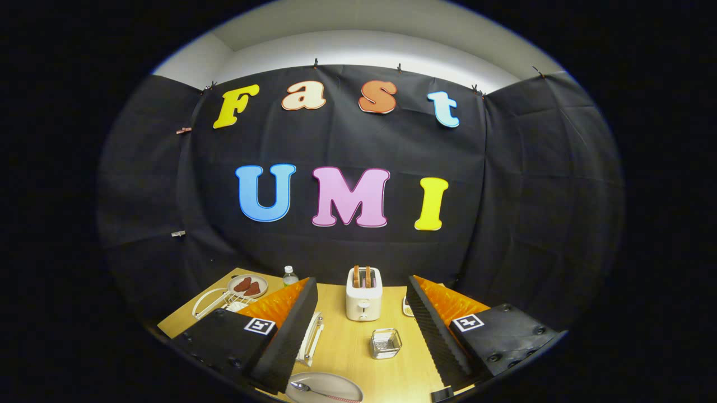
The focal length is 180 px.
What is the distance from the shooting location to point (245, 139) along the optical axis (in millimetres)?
748

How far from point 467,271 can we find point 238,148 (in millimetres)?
1515

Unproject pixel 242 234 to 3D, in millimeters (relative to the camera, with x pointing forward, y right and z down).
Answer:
(817, -647, 159)

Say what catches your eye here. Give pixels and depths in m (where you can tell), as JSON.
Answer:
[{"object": "grey plate", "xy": [325, 387]}, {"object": "white wire dish rack", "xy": [215, 302]}, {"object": "small plate", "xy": [262, 283], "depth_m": 0.697}, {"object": "clear bottle", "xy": [289, 275]}, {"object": "small wire basket", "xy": [385, 342]}, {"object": "white toaster", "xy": [363, 299], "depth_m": 0.506}]

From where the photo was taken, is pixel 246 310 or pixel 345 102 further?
pixel 345 102

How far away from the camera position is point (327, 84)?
2.450ft

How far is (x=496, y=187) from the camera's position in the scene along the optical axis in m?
0.841

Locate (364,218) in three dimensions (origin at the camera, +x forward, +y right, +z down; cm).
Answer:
(85.2, 0.6, 4.9)

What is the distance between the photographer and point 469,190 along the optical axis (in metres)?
0.897

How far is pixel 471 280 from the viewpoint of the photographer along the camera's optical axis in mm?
863

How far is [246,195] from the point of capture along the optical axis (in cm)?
78.4

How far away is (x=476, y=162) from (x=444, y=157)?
0.234m

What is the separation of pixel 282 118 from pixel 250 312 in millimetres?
966

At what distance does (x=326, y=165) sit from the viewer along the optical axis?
2.653 ft

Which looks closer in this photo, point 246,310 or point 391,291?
point 246,310

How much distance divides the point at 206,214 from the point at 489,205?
5.360 feet

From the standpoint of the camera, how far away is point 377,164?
83.1 centimetres
